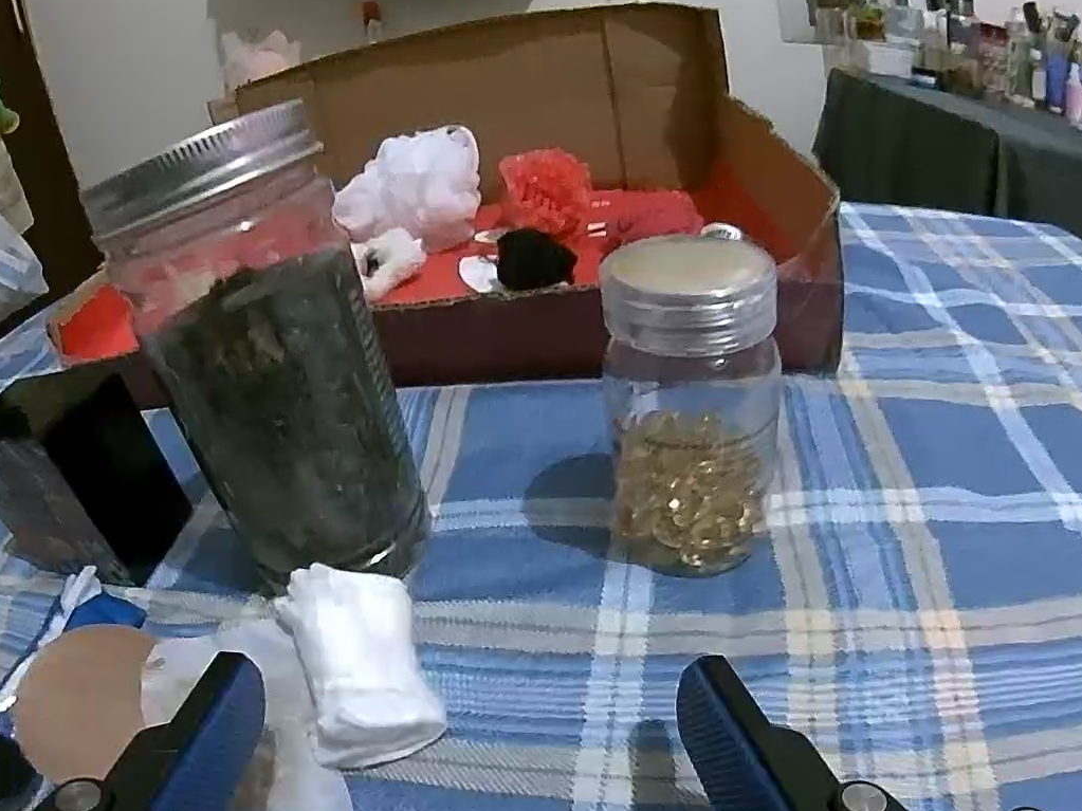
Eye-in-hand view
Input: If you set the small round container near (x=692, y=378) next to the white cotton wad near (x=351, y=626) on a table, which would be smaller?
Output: the white cotton wad
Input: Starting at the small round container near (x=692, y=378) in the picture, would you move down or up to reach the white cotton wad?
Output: down
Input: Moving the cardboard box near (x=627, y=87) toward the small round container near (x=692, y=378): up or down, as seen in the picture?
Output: down
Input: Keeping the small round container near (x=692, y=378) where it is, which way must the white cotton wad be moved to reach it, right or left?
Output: right
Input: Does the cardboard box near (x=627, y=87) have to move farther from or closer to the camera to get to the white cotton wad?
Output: closer
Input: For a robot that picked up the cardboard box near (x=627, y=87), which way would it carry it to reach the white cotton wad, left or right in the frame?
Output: left
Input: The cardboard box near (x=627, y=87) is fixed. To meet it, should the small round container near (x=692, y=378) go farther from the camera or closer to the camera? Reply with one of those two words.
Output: farther
